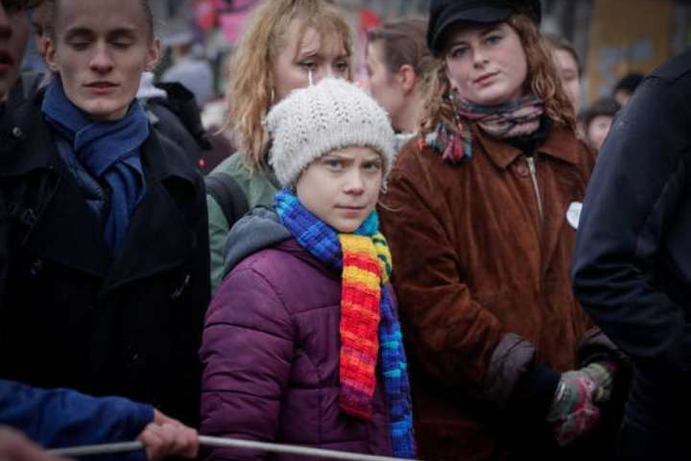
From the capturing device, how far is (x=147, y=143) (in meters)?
3.02

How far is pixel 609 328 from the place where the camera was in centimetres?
289

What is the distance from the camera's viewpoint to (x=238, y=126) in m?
3.85

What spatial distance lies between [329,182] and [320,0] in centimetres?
115

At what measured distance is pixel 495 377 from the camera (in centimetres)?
343

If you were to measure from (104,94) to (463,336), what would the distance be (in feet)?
4.32

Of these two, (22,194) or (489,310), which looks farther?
(489,310)

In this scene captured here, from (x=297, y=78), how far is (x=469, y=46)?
60cm

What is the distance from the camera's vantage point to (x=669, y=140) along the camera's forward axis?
282cm

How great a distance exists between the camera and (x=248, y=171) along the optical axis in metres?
3.77

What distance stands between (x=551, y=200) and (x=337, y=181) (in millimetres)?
915

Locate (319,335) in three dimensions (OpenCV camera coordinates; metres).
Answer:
(-0.07, 0.28, 2.98)

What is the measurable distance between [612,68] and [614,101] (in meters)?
5.27

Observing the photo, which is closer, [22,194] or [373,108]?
[22,194]

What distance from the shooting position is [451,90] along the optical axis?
12.8 feet

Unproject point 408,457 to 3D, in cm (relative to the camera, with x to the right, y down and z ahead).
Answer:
(17, 62, 305)

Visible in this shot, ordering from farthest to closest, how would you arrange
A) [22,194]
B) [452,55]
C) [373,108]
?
[452,55] > [373,108] > [22,194]

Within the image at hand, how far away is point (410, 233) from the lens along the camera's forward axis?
11.7 feet

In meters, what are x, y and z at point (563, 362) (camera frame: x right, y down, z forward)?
(0.71, 0.43, 3.63)

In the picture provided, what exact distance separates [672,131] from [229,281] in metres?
1.21

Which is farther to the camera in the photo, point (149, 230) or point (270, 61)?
point (270, 61)

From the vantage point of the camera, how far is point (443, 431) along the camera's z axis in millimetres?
3567

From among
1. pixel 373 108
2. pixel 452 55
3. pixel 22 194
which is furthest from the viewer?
pixel 452 55
